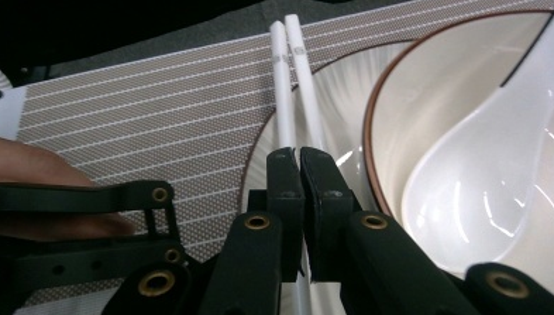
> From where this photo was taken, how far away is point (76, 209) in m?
0.089 metres
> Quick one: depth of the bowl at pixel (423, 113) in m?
0.128 metres
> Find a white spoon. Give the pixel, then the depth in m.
(481, 149), 0.115 metres
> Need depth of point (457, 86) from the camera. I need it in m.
0.124 metres
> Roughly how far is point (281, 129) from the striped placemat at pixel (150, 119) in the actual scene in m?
0.108 metres
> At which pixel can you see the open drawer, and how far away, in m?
I can't tell, because I don't see any open drawer.
